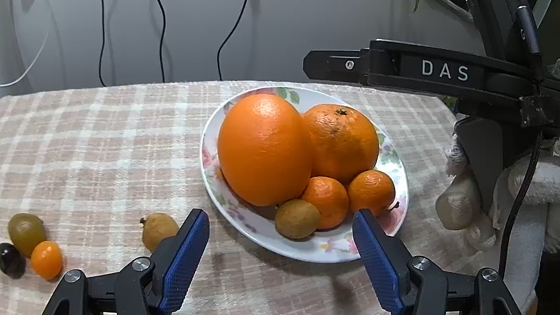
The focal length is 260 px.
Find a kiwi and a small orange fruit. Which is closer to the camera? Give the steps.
Kiwi: at (296, 219), depth ≈ 14.8 cm
Small orange fruit: at (324, 193), depth ≈ 16.9 cm
Comparison: 14.8 < 16.9
Closer: kiwi
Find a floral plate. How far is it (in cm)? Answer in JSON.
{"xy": [333, 245], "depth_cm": 15.9}
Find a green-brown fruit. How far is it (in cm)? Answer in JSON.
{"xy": [157, 225], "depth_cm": 14.2}
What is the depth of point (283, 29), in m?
0.450
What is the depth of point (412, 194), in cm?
24.3
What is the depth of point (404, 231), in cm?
20.9
